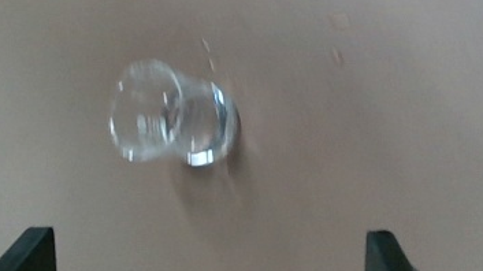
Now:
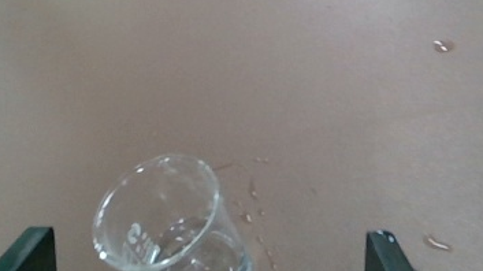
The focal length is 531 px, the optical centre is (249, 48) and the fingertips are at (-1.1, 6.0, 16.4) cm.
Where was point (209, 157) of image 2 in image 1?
[162, 36]
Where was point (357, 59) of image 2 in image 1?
out of view
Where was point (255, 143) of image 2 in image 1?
[189, 8]
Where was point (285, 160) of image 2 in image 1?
[216, 11]
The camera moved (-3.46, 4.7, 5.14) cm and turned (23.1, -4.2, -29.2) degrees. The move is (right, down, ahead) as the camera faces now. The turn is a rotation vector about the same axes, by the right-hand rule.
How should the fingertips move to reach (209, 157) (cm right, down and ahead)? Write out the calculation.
In image 1: (162, 36)
Lens distortion: small
Corrected for the turn = (162, 36) rotated by (-23.1, 4.2, 29.2) degrees = (158, 215)
Shift in y = 215 - 157 = 58 px
Pixels from centre = 215 - 48 = 167 px
Depth = (focal length * move down - pixels from centre * move ahead) / shift = (531 * 4.7 - 167 * 5.14) / 58 = (2495.7 - 858.38) / 58 = 1637.32 / 58 = 28.2 cm
Right of the camera = (x - centre x) * depth / focal length = (209 - 249) * 28.2 / 531 = -2.1 cm
Down from the camera = (y - centre y) * depth / focal length = (157 - 48) * 28.2 / 531 = 5.8 cm
From the fingertips = (right, down, depth) - fingertips = (-2.1, 5.8, 28.2) - (-1.1, 6.0, 16.4) = (-1.0, -0.2, 11.8) cm
Between the fingers? no
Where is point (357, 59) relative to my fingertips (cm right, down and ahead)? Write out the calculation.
In image 1: out of view, so can't triangulate
Estimated depth ≈ 31.1 cm
Right of the camera = (x - centre x) * depth / focal length = (357 - 249) * 31.1 / 531 = 6.3 cm
Down from the camera = (y - centre y) * depth / focal length = (59 - 48) * 31.1 / 531 = 0.6 cm
From the fingertips = (right, down, depth) - fingertips = (6.3, 0.6, 31.1) - (-1.1, 6.0, 16.4) = (7.4, -5.4, 14.7) cm
Between the fingers? no
